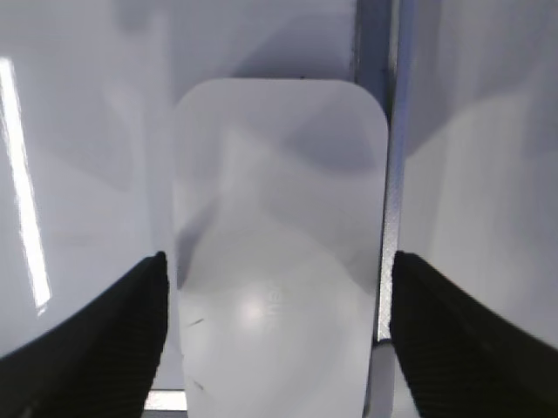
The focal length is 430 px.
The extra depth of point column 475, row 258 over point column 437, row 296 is 84 mm.
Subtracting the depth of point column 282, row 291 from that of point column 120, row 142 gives 24 mm.
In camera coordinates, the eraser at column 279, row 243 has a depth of 131 mm.
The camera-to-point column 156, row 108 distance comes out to 155 mm.
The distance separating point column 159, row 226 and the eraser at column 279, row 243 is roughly 62 mm.
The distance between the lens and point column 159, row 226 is 171 mm.
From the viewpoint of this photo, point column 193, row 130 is 127 mm away.
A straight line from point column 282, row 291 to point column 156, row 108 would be 79 mm long.
